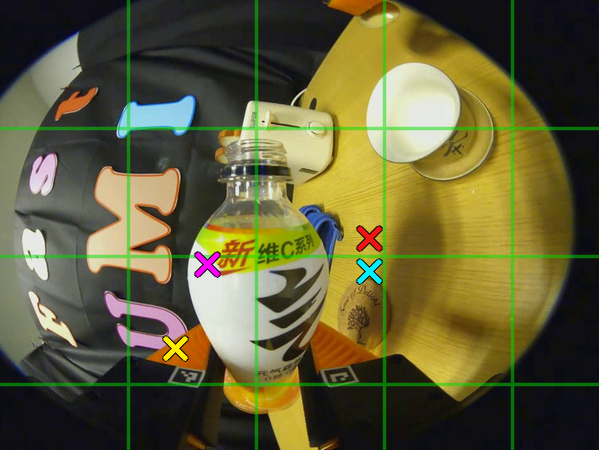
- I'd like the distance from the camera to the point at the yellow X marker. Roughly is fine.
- 8 cm
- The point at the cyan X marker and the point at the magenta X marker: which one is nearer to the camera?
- the point at the magenta X marker
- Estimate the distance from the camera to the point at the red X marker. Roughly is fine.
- 27 cm
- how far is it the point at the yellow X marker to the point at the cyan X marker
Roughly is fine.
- 23 cm
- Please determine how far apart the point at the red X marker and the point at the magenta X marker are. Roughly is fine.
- 24 cm
